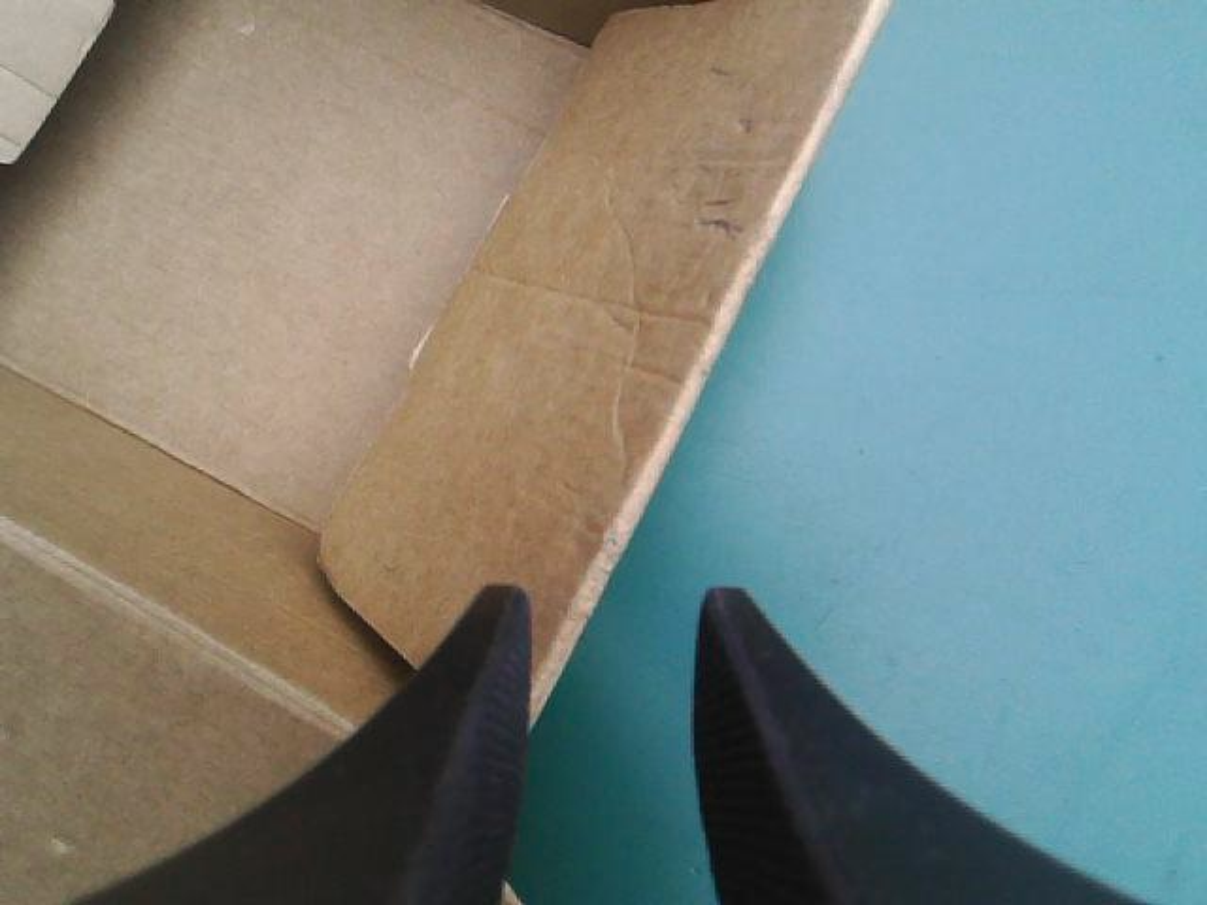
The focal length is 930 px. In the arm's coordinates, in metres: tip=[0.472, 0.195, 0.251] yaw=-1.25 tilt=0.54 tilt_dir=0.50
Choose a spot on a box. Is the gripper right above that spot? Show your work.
Box: pixel (374, 281)
Where the gripper would land: (659, 607)
Gap right in the picture ≈ -0.091 m
Gap up in the picture ≈ 0.099 m
Picture right, in the arm's axes = (cos(yaw), sin(yaw)) = (cos(-1.25), sin(-1.25)) = (0.315, -0.949)
Picture up, in the arm's axes = (-sin(yaw), cos(yaw)) = (0.949, 0.315)
Move = gap right · picture right + gap up · picture up = -0.091 · (0.315, -0.949) + 0.099 · (0.949, 0.315) = (0.065, 0.118) m
Target = tip + move = (0.472, 0.195) + (0.065, 0.118) = (0.537, 0.313) m
Distance to move = √(0.065² + 0.118²) = 0.135 m
Lined up (within 0.02 m)? 0.135 ≥ 0.02, so no
